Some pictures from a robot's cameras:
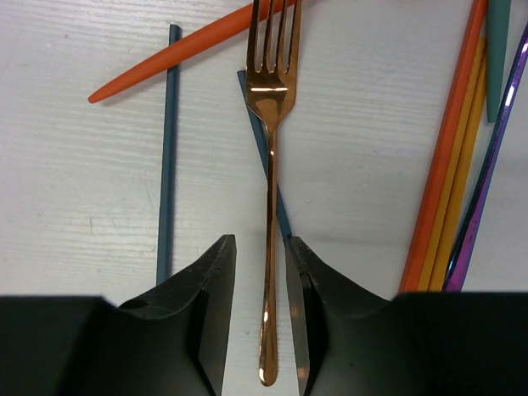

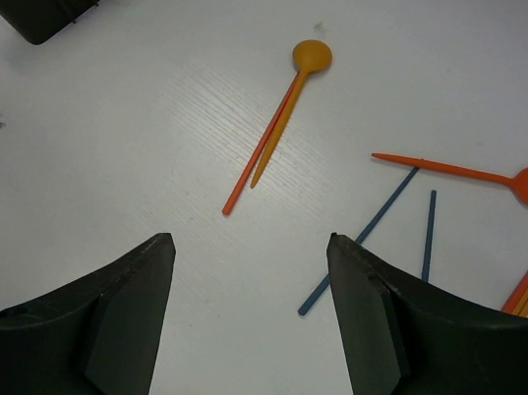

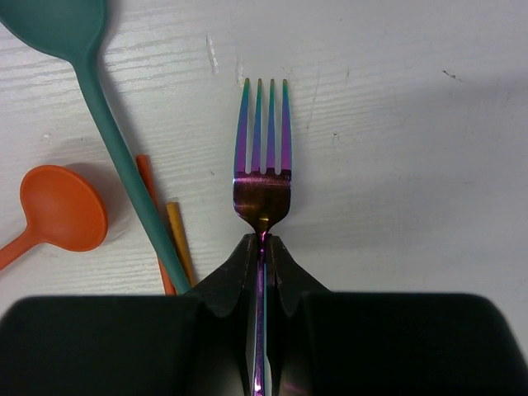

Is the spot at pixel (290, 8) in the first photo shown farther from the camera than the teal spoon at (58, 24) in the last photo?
yes
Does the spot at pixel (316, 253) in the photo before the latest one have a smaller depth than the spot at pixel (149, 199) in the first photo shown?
no
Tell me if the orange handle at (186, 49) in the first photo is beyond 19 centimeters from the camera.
no
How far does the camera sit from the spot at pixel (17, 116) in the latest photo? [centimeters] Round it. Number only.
13
